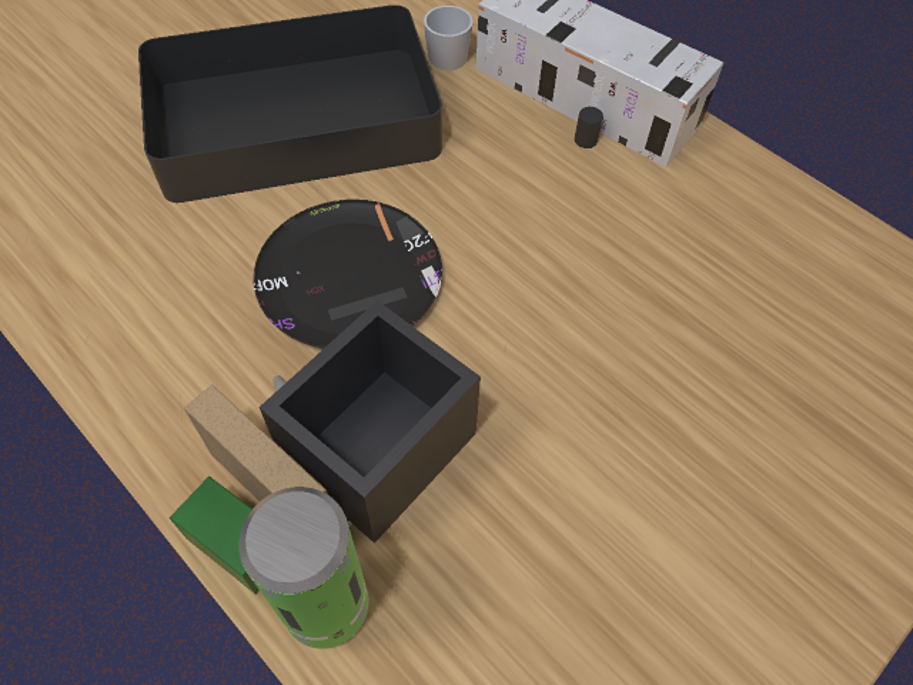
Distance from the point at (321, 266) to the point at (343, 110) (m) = 0.18 m
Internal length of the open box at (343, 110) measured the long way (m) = 0.24 m
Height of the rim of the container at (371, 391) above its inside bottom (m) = 0.07 m
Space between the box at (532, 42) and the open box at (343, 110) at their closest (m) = 0.06 m
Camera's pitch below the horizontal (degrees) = 58 degrees
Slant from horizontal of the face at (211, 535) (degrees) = 0 degrees
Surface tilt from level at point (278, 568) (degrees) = 0 degrees
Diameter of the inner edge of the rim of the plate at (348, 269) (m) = 0.14 m
